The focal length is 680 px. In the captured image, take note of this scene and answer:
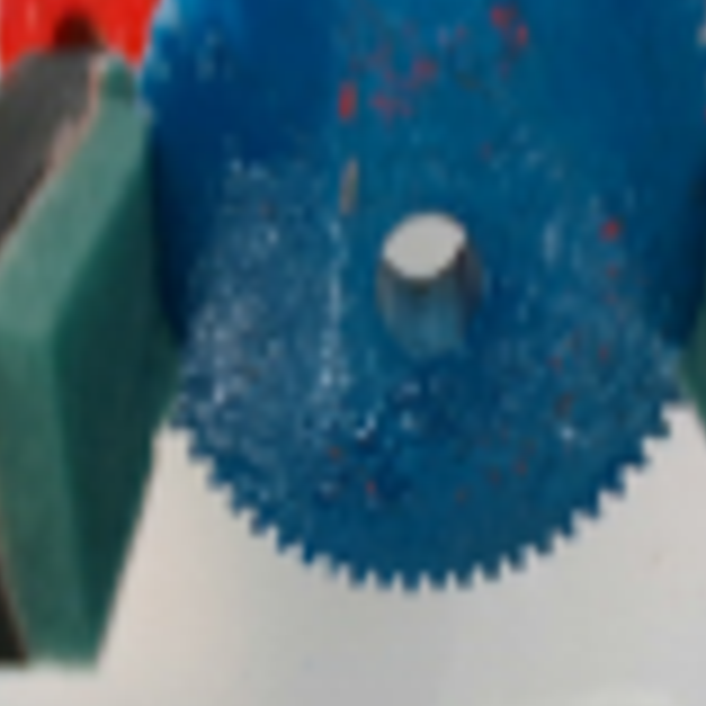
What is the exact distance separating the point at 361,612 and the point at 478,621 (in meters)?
0.047

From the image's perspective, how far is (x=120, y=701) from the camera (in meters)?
0.273

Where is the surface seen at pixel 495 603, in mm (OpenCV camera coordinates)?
(57, 100, 257)

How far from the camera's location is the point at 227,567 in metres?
0.262

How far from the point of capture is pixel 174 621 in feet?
0.870

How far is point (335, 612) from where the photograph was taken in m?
0.262

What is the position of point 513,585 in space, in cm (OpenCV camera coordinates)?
(6.4, 9.3, 25.6)

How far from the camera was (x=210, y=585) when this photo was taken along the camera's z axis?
264 millimetres

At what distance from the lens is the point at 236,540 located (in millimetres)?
261

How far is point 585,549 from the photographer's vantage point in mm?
253

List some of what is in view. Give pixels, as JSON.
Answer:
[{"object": "blue gear", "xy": [433, 299]}]

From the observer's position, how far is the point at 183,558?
262 millimetres
